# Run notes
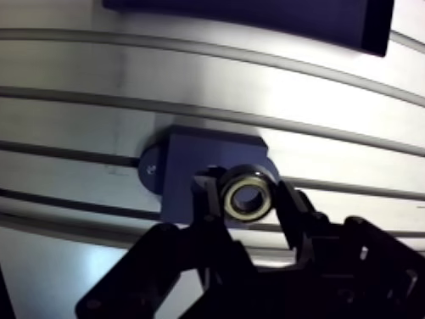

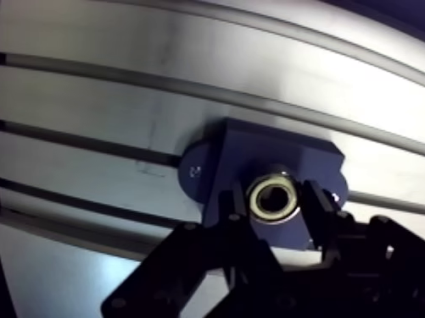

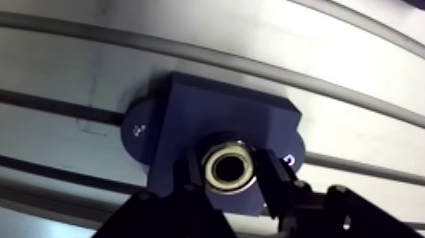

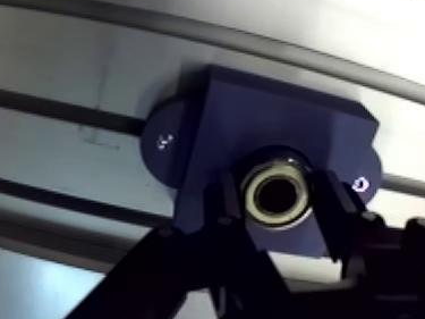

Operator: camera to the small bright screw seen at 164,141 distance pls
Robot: About 0.19 m
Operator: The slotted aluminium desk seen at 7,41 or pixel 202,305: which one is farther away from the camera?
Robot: Pixel 202,305
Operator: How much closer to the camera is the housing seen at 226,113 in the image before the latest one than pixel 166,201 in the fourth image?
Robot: 0.04 m
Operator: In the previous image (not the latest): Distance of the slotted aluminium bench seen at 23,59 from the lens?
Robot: About 0.17 m
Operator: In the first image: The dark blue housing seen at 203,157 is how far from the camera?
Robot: About 0.24 m
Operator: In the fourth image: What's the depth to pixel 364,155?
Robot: About 0.18 m
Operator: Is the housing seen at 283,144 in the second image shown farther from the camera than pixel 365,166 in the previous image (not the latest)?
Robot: No
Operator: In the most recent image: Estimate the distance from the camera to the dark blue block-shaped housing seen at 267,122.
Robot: About 0.17 m
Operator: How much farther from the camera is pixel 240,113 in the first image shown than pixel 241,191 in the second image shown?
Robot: 0.08 m
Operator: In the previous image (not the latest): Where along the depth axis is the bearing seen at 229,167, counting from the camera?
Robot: About 0.18 m
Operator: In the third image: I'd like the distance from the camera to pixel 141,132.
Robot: About 0.19 m
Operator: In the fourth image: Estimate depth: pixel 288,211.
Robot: About 0.18 m
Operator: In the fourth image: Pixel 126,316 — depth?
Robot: About 0.10 m
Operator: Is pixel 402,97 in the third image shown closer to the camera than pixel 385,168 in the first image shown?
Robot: Yes
